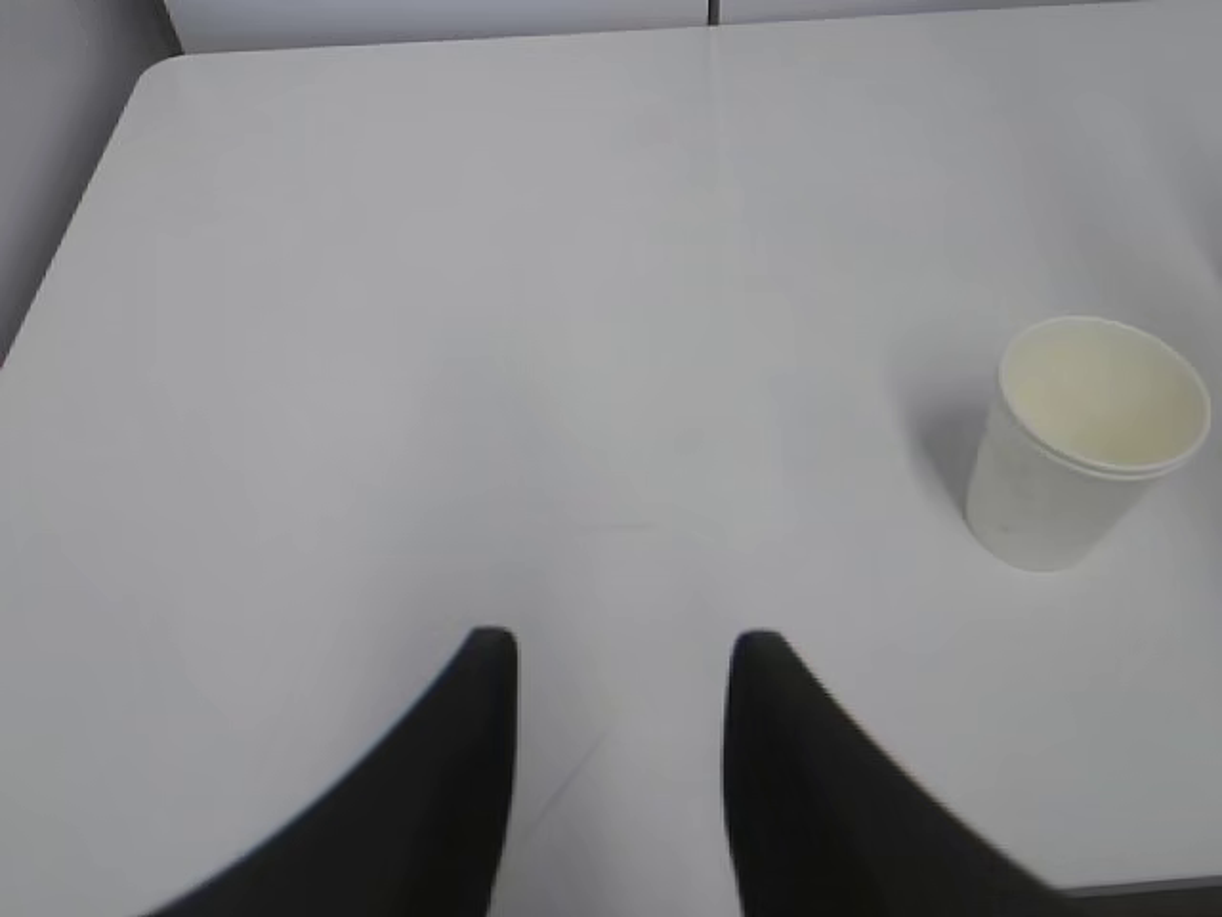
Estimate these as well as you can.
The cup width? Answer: My estimate is 6.7 cm.
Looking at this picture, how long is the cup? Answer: Maybe 10.2 cm.
